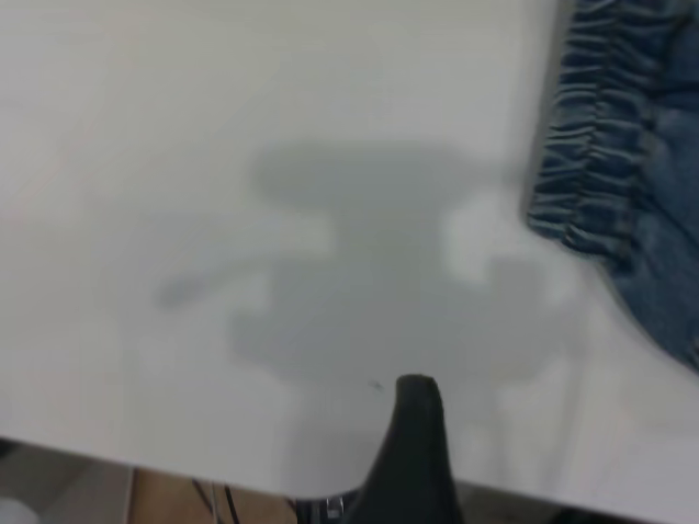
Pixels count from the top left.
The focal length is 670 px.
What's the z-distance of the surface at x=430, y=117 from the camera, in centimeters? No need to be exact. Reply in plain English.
Relative to the camera, the surface at x=430, y=117 sits at a depth of 29 centimeters.
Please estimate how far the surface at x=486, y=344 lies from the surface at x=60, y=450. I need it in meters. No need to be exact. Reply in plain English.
Between the surface at x=486, y=344 and the surface at x=60, y=450, the distance is 0.19 meters.
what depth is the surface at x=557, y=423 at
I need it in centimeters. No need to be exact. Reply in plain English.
The depth of the surface at x=557, y=423 is 29 centimeters.
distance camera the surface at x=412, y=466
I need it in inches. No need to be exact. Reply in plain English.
From the viewpoint of this photo, the surface at x=412, y=466 is 4 inches away.
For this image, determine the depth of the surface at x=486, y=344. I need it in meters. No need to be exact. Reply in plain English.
The surface at x=486, y=344 lies at roughly 0.29 meters from the camera.
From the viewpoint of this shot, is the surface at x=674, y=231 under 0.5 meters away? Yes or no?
yes
